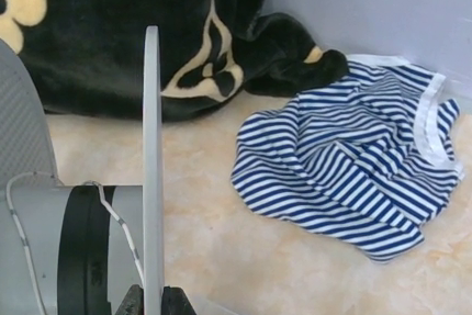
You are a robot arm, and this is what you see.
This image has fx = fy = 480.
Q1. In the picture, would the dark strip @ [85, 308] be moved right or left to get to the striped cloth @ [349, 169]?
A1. right

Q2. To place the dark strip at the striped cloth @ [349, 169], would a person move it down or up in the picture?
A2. up

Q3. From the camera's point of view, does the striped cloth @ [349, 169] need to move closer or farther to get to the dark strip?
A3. closer

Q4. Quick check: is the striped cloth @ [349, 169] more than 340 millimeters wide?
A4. no

